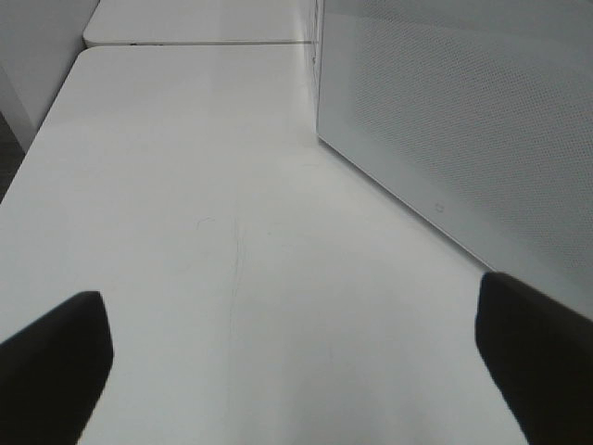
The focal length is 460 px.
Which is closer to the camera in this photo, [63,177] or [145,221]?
[145,221]

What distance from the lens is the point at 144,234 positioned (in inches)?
17.99

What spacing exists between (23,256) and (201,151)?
212 millimetres

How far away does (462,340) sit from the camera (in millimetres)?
382

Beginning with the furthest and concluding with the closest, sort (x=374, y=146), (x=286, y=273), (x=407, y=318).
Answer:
(x=374, y=146) > (x=286, y=273) > (x=407, y=318)

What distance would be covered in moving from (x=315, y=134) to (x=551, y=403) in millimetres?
491

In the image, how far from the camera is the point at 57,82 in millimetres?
633

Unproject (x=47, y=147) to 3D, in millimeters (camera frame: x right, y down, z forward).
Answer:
(-292, -64, 546)

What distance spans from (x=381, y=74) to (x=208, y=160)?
226mm

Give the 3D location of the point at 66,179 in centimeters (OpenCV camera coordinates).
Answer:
(-25.2, -2.5, 50.9)

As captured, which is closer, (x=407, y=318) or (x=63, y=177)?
(x=407, y=318)

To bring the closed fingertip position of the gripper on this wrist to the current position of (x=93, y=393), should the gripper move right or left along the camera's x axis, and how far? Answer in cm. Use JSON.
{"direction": "left", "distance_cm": 4.8}

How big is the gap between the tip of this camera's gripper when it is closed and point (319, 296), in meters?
0.294

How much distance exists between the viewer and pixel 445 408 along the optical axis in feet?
1.130

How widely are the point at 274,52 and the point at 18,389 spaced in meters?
0.667

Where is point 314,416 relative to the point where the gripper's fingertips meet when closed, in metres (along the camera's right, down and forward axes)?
(0.015, 0.126, 0.218)

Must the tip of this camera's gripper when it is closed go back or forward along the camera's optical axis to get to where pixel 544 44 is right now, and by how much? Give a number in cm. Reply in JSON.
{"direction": "forward", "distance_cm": 16.3}

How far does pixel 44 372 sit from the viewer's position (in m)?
0.092

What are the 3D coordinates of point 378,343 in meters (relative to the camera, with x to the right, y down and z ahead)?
(0.069, 0.117, 0.379)

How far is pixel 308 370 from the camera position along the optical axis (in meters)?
0.363

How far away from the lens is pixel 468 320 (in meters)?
0.395

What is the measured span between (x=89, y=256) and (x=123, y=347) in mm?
107

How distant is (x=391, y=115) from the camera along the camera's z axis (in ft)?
1.396

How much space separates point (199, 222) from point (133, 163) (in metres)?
0.124

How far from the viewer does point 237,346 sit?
377 mm

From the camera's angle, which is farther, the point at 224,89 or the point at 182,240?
the point at 224,89

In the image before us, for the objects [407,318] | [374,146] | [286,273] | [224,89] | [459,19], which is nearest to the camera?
[459,19]
